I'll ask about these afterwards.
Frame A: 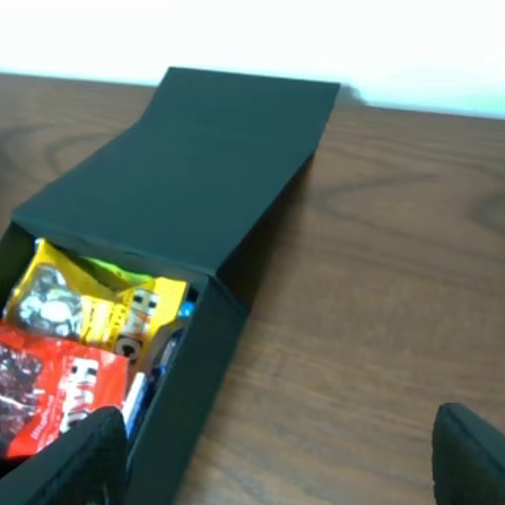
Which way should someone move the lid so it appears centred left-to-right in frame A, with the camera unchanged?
Right
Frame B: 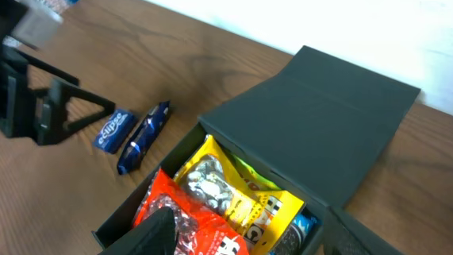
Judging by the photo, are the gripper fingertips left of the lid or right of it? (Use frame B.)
Left
